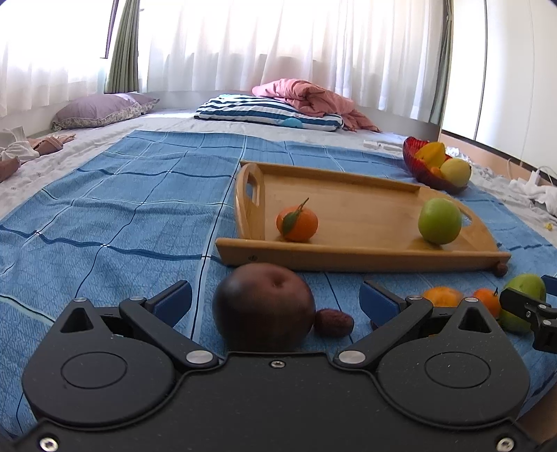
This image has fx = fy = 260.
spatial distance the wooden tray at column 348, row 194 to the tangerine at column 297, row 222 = 185 mm
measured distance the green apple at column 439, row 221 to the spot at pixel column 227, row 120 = 1085 mm
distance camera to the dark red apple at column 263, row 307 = 136 mm
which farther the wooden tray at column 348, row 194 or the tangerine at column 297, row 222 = The wooden tray
